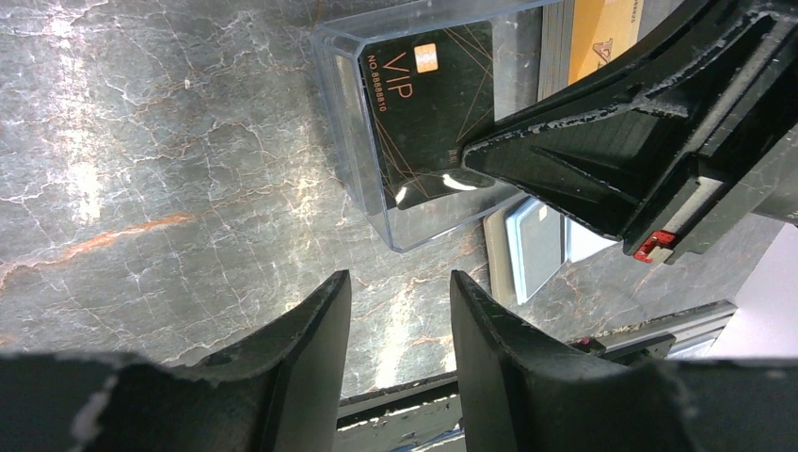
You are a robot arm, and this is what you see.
How much is the width of the black card?

around 5.8 centimeters

depth from camera for the black card

around 17.2 centimeters

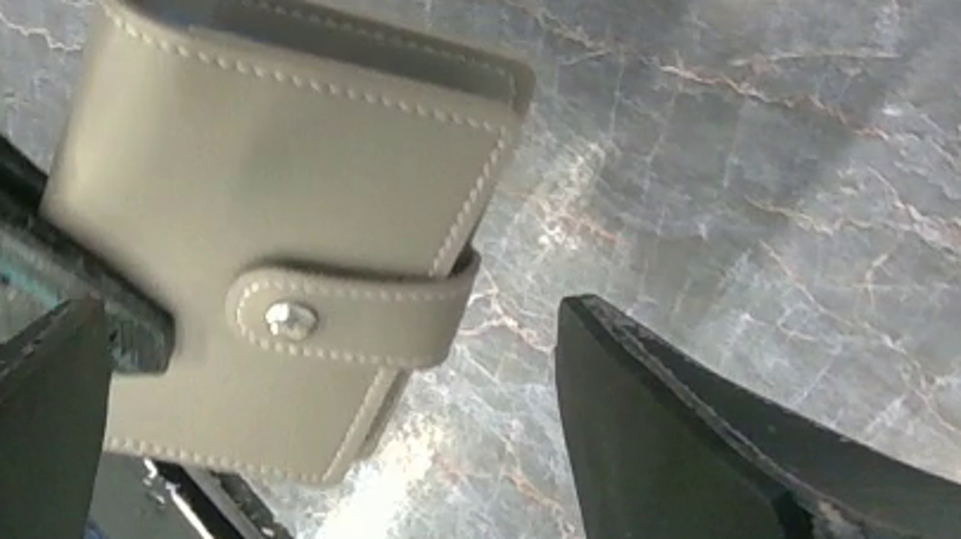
How much is the width of the card holder?

around 8.0 centimeters

depth from camera for the card holder

around 17.4 centimeters

